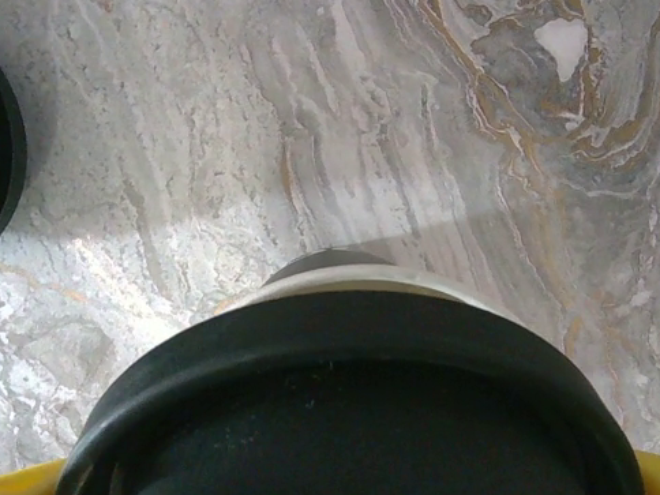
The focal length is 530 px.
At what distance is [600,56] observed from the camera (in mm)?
197

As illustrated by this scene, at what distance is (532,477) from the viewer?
6.1cm

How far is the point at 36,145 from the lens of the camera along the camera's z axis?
19.7cm

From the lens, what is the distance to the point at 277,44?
0.194 metres

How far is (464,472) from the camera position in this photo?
2.29 inches

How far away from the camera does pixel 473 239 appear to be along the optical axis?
0.206 m

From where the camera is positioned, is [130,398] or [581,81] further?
[581,81]

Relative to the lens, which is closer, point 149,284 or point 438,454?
point 438,454

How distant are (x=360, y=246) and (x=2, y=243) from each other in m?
0.134

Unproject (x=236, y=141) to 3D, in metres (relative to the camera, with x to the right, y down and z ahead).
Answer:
(-0.034, -0.039, 0.198)

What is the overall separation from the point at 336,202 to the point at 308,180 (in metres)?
0.013

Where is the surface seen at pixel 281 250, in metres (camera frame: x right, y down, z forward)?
(-0.018, 0.001, 0.205)

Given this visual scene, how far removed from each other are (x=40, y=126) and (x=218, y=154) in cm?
6.4

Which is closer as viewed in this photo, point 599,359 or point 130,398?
point 130,398

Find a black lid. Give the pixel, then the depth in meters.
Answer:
[345, 442], 0.061 meters

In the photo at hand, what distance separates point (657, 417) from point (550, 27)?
0.168 m

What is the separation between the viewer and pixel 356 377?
2.67 inches

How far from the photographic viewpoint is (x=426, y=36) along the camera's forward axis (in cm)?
19.5
